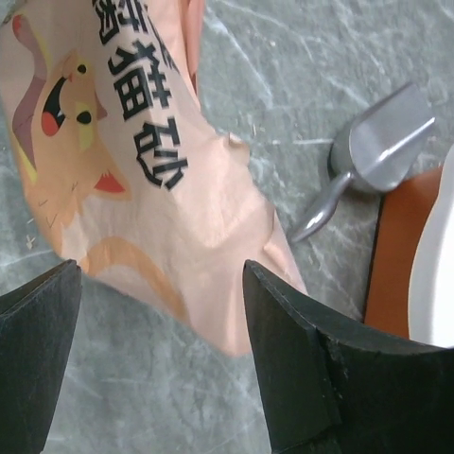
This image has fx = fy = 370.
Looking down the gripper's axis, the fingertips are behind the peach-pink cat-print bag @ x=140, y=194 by 0.035 metres.
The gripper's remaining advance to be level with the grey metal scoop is 0.235 metres.
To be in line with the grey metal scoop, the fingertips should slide 0.221 metres right.
